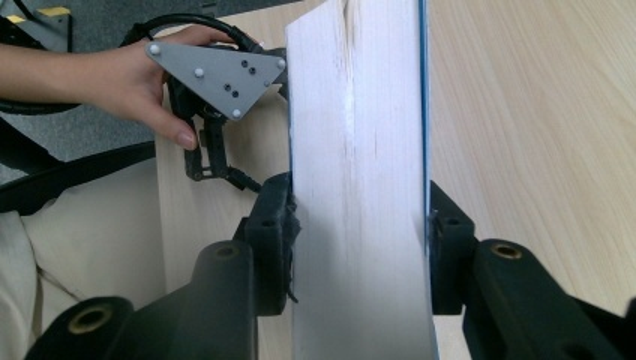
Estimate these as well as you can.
Say how far pixel (200, 101) is from the book seen at (360, 186).
A. 46.8 cm
B. 22.4 cm
B.
Does pixel (159, 147) or pixel (443, 264) sit farther from the camera?
A. pixel (159, 147)
B. pixel (443, 264)
A.
Tell me which of pixel (404, 335) and pixel (503, 59) is more distant from the lens.
A. pixel (503, 59)
B. pixel (404, 335)
A.
What depth would a depth sensor at the camera report for the book seen at (360, 186)?
A. 8.3 cm
B. 20.4 cm
C. 13.0 cm
D. 5.3 cm
A.
Depth reading at pixel (324, 275)?
A. 14.1 cm
B. 8.6 cm
B.
